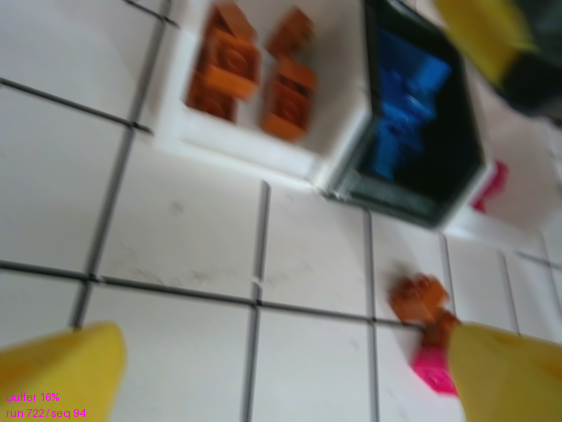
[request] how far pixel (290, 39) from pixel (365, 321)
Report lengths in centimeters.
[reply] 23.5 centimetres
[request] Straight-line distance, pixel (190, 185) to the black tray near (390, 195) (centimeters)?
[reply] 14.9 centimetres
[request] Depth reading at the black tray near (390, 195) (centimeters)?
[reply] 26.7 centimetres
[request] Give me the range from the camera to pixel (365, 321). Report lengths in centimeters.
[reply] 26.6 centimetres
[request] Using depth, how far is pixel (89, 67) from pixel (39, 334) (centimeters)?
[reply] 16.3 centimetres
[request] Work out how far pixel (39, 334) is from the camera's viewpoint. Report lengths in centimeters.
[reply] 16.6 centimetres
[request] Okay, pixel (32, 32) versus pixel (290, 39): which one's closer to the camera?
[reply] pixel (32, 32)
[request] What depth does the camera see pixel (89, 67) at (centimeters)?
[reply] 22.2 centimetres
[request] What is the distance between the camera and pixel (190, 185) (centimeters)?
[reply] 23.1 centimetres
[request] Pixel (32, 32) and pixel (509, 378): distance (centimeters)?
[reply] 28.3 centimetres
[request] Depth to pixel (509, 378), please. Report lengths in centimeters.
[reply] 7.0 centimetres
